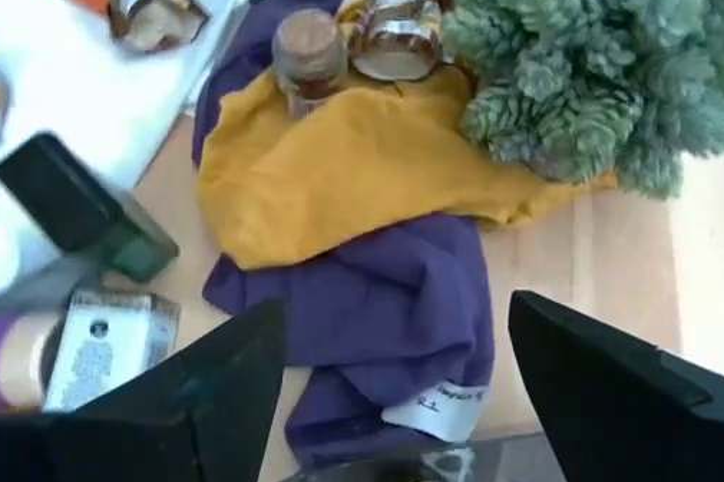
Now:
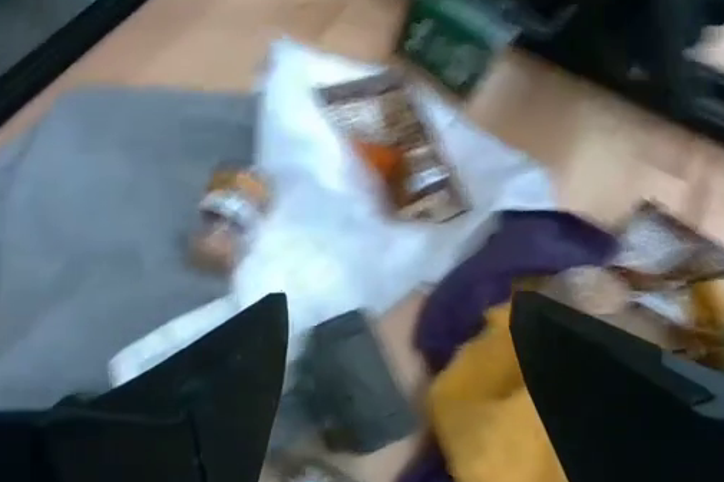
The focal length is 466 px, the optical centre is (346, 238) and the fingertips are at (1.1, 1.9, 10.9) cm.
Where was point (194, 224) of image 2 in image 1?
out of view
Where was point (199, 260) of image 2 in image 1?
out of view
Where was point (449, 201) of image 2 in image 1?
[177, 14]
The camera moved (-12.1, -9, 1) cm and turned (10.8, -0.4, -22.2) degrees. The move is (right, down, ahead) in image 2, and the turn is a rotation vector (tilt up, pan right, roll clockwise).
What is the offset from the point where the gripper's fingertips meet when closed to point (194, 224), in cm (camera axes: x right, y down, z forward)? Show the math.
In image 1: out of view, so can't triangulate
Depth by eye ≈ 27.1 cm
Right of the camera = (x - centre x) · depth / focal length = (194 - 346) · 27.1 / 466 = -8.8 cm
Down from the camera = (y - centre y) · depth / focal length = (224 - 238) · 27.1 / 466 = -0.8 cm
From the fingertips = (right, down, depth) - fingertips = (-8.8, -0.8, 27.1) - (1.1, 1.9, 10.9) = (-9.9, -2.7, 16.2) cm
Between the fingers? no
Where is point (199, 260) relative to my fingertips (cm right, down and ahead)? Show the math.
In image 1: out of view, so can't triangulate
Depth by eye ≈ 27.1 cm
Right of the camera = (x - centre x) · depth / focal length = (199 - 346) · 27.1 / 466 = -8.5 cm
Down from the camera = (y - centre y) · depth / focal length = (260 - 238) · 27.1 / 466 = 1.3 cm
From the fingertips = (right, down, depth) - fingertips = (-8.5, 1.3, 27.1) - (1.1, 1.9, 10.9) = (-9.6, -0.6, 16.2) cm
Between the fingers? no
